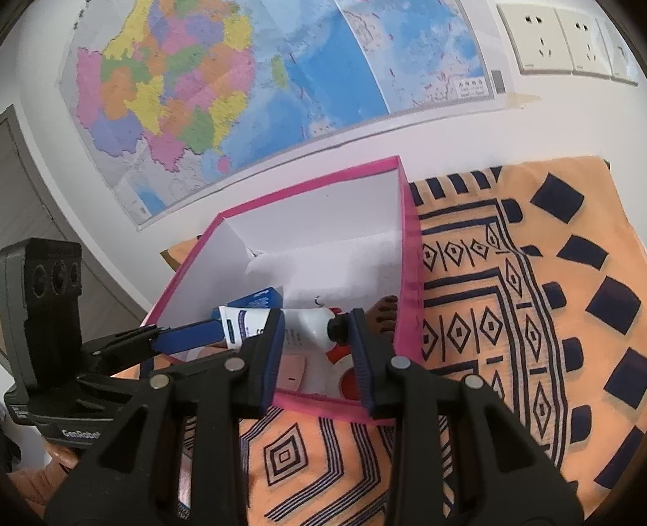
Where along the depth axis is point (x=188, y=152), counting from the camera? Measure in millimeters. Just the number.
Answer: 377
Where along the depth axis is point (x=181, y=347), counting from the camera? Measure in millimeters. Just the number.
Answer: 161
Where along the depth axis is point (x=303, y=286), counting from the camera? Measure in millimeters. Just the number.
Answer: 335
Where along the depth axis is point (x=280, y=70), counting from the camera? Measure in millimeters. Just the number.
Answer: 242
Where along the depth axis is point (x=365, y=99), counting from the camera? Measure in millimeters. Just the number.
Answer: 248
